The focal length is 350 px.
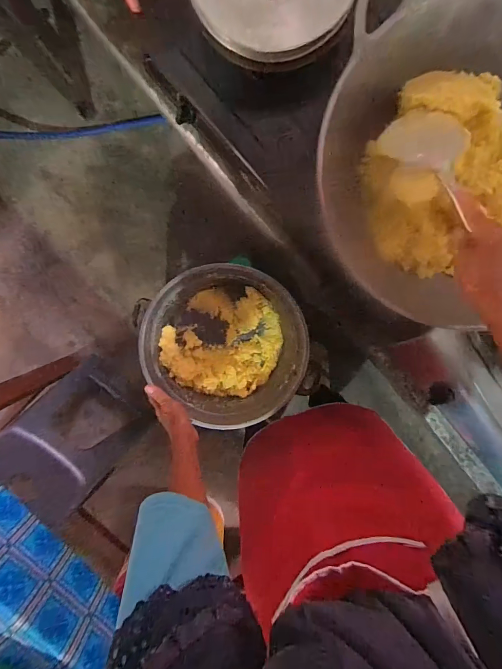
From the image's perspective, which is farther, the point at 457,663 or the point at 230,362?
the point at 230,362

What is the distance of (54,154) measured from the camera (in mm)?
1127

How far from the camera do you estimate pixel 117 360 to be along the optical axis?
1305 mm

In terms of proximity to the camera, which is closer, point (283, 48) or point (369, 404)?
point (283, 48)

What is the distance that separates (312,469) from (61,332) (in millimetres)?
962

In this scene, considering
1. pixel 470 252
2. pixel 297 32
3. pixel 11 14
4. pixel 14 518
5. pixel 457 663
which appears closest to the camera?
pixel 457 663

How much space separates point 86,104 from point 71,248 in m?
0.454

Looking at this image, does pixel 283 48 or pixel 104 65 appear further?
pixel 104 65

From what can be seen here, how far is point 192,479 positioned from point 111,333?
0.855 metres

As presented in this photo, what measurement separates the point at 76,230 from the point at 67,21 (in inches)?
23.17

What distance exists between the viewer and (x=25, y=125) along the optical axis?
1.135 m

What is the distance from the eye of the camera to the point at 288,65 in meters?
0.558

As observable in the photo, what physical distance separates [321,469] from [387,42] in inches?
26.59

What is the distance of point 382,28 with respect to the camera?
1.458 ft

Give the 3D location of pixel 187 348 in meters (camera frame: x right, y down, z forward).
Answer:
(-0.135, 0.030, 0.747)

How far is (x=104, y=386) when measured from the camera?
1.279 m

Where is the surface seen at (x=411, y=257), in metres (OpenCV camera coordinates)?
(0.260, -0.125, 0.570)

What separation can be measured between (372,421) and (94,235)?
3.326 ft

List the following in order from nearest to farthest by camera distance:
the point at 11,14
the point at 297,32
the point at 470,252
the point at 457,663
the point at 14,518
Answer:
the point at 457,663 < the point at 470,252 < the point at 297,32 < the point at 14,518 < the point at 11,14

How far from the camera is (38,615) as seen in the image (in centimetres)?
57.0

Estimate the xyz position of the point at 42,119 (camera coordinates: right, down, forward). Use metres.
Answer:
(-0.674, -0.696, 1.132)

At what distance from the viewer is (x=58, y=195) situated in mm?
1089

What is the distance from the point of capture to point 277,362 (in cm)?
77.6
